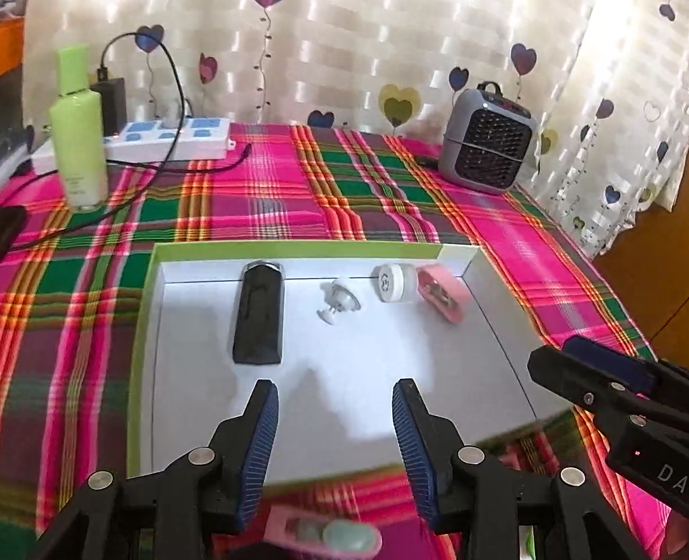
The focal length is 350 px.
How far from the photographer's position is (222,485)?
67 millimetres

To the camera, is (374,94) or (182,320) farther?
(374,94)

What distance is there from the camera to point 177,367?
0.18 m

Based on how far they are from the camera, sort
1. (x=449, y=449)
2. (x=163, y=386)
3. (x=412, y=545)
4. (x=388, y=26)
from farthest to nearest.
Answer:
(x=388, y=26), (x=163, y=386), (x=412, y=545), (x=449, y=449)

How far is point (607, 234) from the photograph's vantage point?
2.560ft

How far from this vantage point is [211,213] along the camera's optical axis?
28.0 centimetres

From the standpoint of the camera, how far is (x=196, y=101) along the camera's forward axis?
43.1cm

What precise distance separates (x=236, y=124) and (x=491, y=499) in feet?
1.64

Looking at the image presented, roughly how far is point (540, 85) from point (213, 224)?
606 mm

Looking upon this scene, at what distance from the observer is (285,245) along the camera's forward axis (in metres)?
0.22

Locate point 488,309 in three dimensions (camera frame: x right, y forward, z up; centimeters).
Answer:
(11.4, 25.7, -2.2)

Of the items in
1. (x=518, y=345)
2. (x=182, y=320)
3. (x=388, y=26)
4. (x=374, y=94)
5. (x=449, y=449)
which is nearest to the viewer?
(x=449, y=449)

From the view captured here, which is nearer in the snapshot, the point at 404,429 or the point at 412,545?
the point at 404,429

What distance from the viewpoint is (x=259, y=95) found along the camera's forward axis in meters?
0.46

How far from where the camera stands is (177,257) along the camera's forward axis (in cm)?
20.2

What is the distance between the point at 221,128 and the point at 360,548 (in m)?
0.41

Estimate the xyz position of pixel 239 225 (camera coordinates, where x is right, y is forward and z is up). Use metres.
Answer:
(-0.087, 0.278, 0.046)

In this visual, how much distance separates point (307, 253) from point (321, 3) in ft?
1.27

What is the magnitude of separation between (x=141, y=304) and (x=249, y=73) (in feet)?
1.34

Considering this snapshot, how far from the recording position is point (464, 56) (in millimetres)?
470

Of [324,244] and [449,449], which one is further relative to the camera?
[324,244]

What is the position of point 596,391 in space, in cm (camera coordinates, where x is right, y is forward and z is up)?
(10.3, 11.0, -4.3)

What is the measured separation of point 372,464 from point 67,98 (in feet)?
1.12
